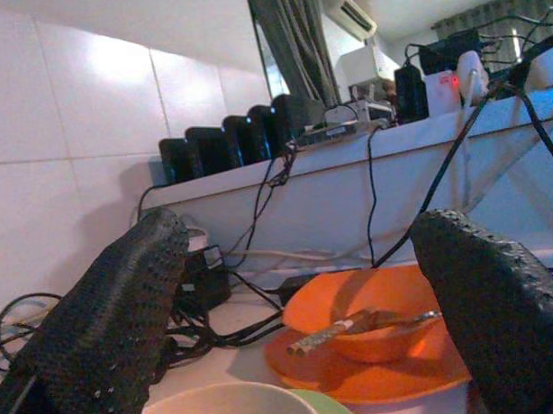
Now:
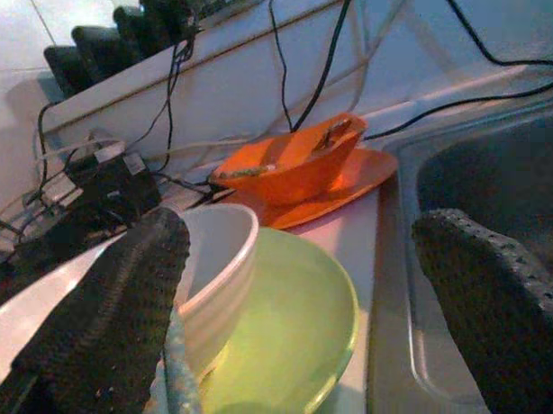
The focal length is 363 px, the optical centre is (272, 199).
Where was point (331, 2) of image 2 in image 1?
[433, 144]
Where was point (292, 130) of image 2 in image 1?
[373, 266]
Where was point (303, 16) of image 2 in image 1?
[401, 154]
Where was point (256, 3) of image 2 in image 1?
[356, 137]
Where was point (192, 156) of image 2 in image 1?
[268, 260]
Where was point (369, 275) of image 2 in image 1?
out of view
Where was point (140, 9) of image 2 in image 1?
[247, 120]
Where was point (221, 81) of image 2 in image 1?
[309, 198]
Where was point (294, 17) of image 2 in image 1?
[391, 152]
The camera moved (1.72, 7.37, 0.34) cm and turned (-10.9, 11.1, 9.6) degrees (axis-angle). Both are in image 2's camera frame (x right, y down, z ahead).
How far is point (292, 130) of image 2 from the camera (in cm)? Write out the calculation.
In image 1: (373, 266)
Lens distortion: small
With the camera's turn undone = (373, 266) rotated by (10.9, -11.1, -9.6) degrees = (303, 184)
Disparity in y = 184 − 130 = 54 px
Pixels from centre = 184 − 199 = -15 px
Depth = (focal length × move down − pixels from centre × move ahead) / disparity = (363 × 7.37 − (-15) × 0.34) / 54 = (2675.31 − (-5.1)) / 54 = 2680.41 / 54 = 49.6 cm
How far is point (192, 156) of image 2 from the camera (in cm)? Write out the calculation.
In image 1: (268, 260)
Lens distortion: small
With the camera's turn undone = (268, 260) rotated by (10.9, -11.1, -9.6) degrees = (202, 197)
Disparity in y = 197 − 156 = 41 px
Pixels from centre = 197 − 199 = -2 px
Depth = (focal length × move down − pixels from centre × move ahead) / disparity = (363 × 7.37 − (-2) × 0.34) / 41 = (2675.31 − (-0.68)) / 41 = 2675.99 / 41 = 65.3 cm
